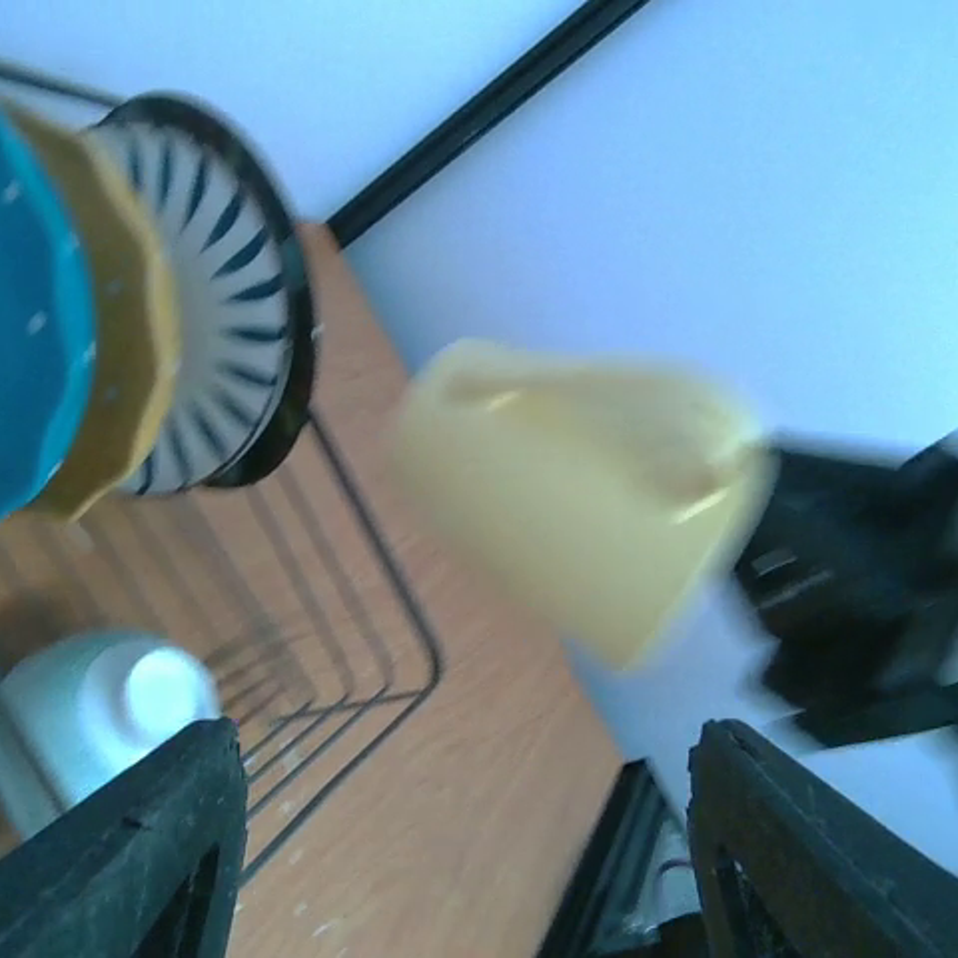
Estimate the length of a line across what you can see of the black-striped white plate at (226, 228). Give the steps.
Actual size ≈ 18.9 cm
Edges: (190, 103), (223, 469)
Size in the image = sqrt((223 - 190)^2 + (469 - 103)^2) = 367 px
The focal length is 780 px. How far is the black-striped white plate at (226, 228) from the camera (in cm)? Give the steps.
Depth = focal length * actual size / size in the image = 780 * 18.9 / 367 = 40.2 cm
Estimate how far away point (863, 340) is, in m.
0.74
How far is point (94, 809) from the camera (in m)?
0.07
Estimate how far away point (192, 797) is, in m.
0.08
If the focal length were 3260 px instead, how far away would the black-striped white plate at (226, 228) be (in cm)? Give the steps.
Depth = focal length * actual size / size in the image = 3260 * 18.9 / 367 = 167.9 cm
